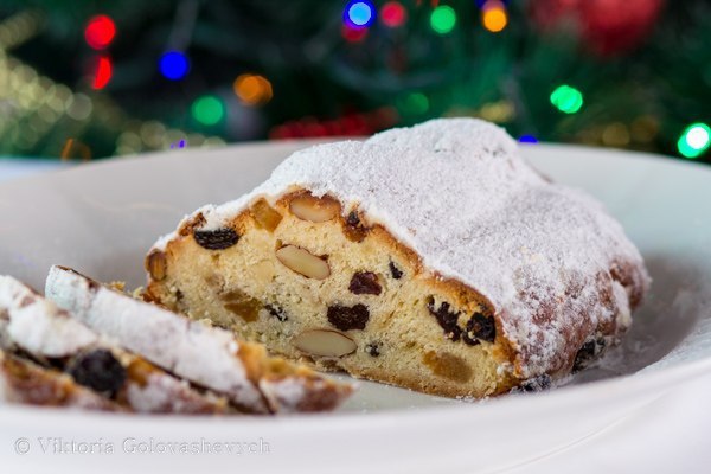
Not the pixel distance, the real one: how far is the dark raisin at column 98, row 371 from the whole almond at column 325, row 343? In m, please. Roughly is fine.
About 0.09 m.
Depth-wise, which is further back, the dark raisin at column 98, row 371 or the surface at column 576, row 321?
The surface at column 576, row 321 is further.
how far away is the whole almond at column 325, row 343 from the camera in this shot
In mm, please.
The camera is 371 mm from the whole almond at column 325, row 343.
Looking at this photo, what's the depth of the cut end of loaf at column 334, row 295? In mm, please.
Approximately 365 mm.
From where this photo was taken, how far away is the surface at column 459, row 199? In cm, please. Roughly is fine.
It's roughly 37 cm from the lens.
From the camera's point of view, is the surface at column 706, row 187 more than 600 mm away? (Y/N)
N
